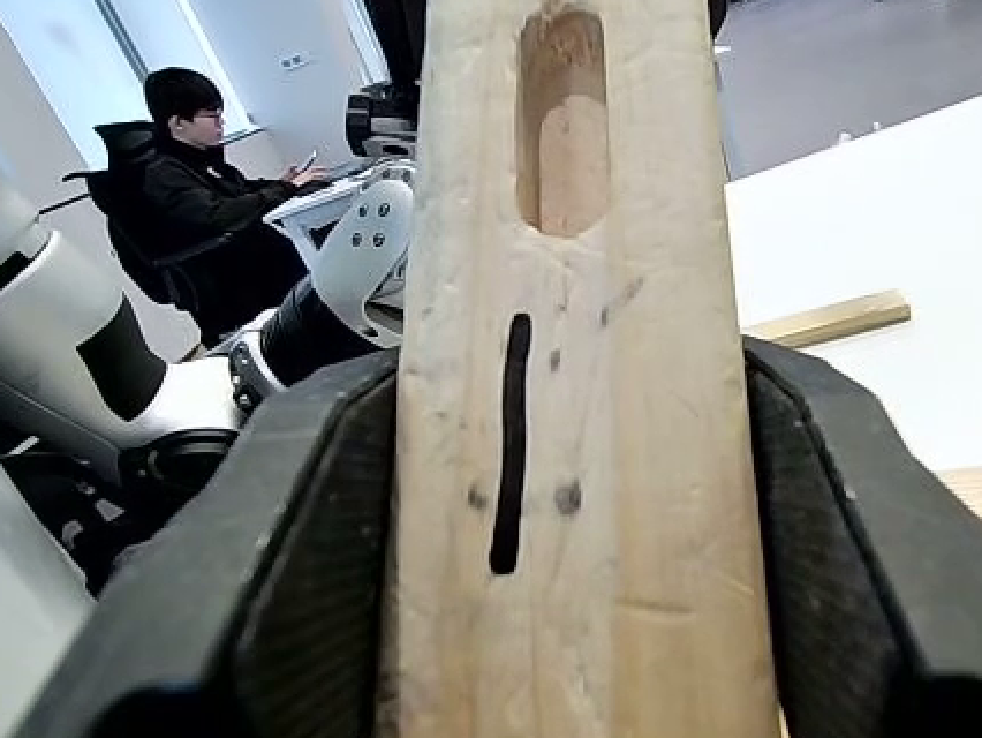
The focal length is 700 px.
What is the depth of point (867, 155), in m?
0.706
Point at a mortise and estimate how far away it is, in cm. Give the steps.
Pixel: (561, 56)
Opposite edges: (519, 115), (607, 115)
Apparent span = 607 − 519 = 88 px
True span ≈ 1.2 cm
Distance = focal length × true span / apparent span = 700 × 1.2 / 88 = 9.5 cm
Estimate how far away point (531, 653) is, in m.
0.071
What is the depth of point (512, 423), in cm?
7.8
